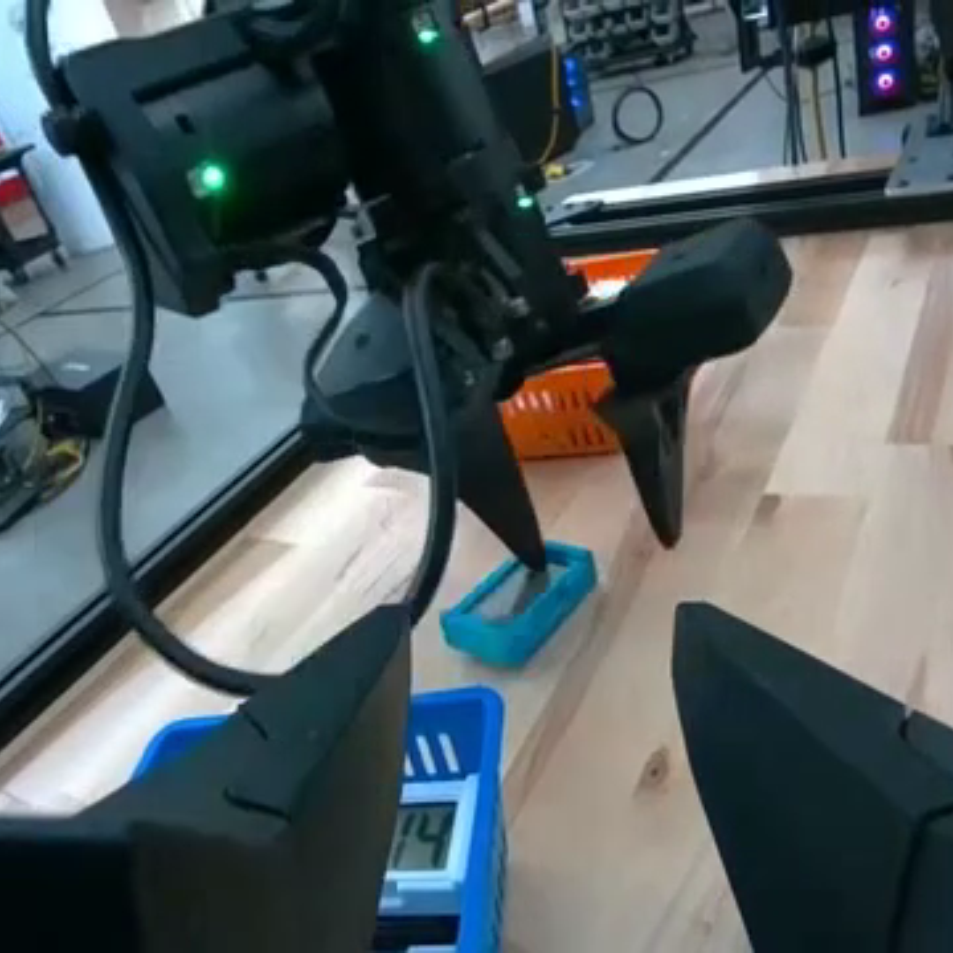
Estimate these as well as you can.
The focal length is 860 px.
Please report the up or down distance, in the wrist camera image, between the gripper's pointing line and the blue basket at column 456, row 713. down by 0.09 metres
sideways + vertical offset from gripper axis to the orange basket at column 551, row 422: right by 0.03 metres / down by 0.06 metres
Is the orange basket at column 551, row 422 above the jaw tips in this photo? yes
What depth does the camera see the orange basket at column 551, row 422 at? 0.44 metres
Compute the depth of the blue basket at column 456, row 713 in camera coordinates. 0.25 metres
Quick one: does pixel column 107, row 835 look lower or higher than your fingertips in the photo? lower
